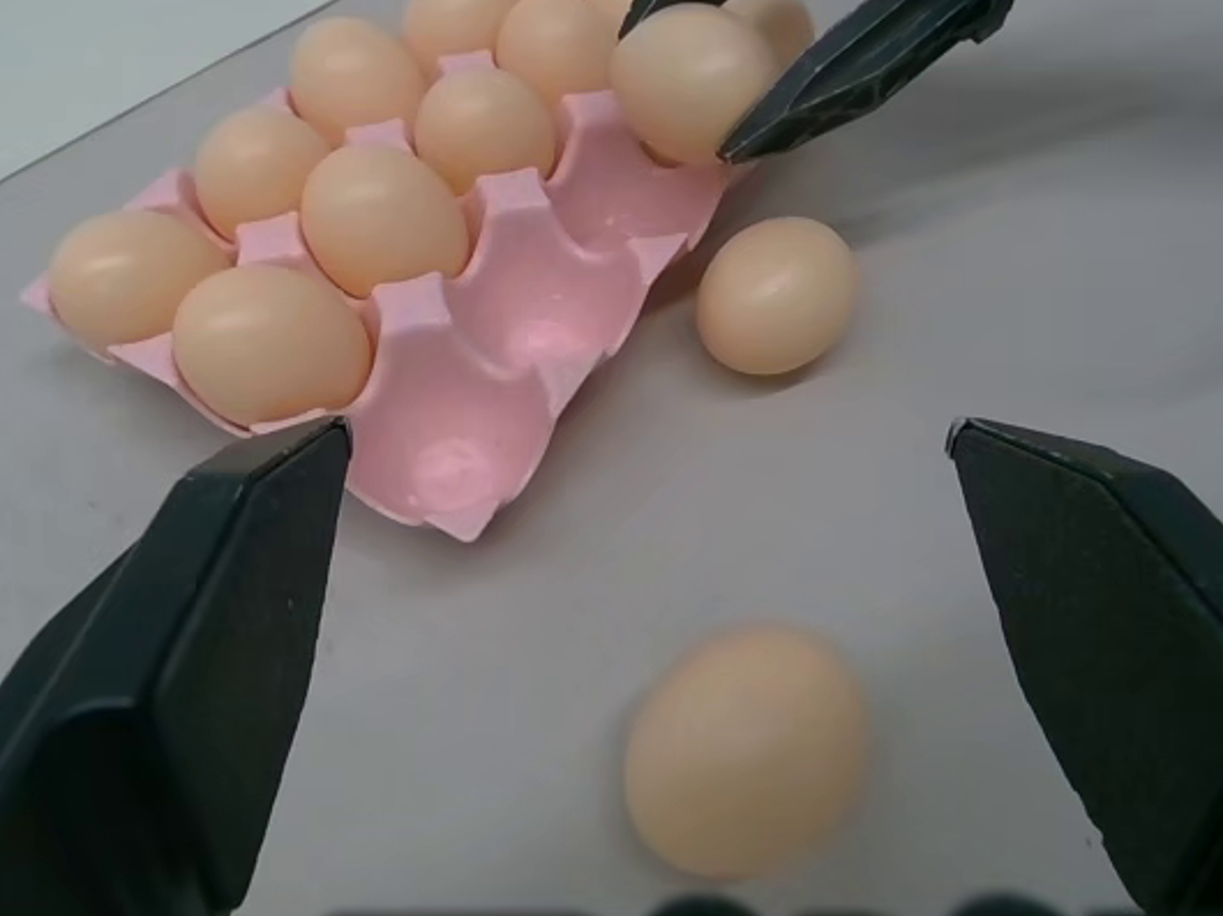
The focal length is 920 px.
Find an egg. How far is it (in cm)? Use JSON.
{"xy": [746, 744], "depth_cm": 13.9}
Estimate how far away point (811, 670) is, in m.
0.149
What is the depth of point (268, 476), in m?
0.078
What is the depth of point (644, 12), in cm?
25.0
